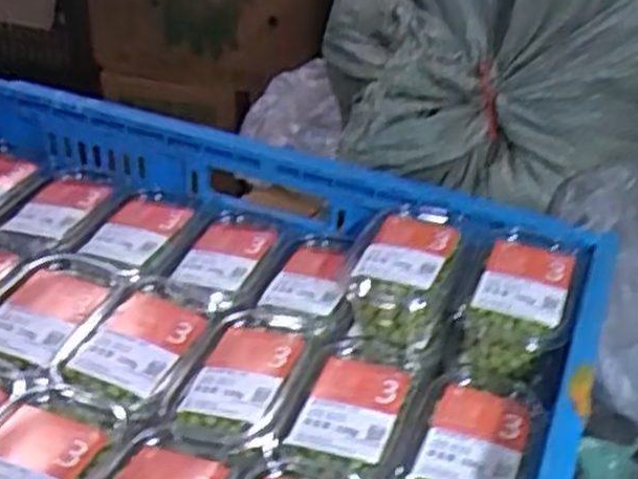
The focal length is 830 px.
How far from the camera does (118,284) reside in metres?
0.66

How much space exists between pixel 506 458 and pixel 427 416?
0.06 m

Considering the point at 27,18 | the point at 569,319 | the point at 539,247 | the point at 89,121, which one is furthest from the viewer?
the point at 27,18

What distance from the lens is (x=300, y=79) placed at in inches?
49.67

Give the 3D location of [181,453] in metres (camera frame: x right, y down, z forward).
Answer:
(-0.083, 0.132, 0.526)

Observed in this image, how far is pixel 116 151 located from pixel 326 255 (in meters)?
0.25

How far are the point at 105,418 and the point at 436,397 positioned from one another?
21.5 centimetres

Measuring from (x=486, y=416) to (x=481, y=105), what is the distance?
30.7 centimetres

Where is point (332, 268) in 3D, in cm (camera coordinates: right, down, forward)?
(1.2, 2.4, 68.2)

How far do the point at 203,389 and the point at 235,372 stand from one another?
0.02m

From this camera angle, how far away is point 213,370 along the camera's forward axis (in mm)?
580

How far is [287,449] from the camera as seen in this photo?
53.1 cm

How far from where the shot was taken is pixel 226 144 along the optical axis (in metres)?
0.74

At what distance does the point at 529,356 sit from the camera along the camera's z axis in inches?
22.00

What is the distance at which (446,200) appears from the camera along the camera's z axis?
667 millimetres

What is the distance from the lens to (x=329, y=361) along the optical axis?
59.6cm

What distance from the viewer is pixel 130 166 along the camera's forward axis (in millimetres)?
803

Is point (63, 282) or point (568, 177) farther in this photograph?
point (568, 177)

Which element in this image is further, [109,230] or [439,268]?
[109,230]

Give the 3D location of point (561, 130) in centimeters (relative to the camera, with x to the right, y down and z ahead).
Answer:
(22.5, -10.2, 75.5)

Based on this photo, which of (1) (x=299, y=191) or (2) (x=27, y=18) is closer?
(1) (x=299, y=191)

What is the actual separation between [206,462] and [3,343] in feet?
0.62

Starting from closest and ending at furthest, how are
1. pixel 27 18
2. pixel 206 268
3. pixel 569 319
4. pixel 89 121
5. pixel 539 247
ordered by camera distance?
1. pixel 569 319
2. pixel 539 247
3. pixel 206 268
4. pixel 89 121
5. pixel 27 18
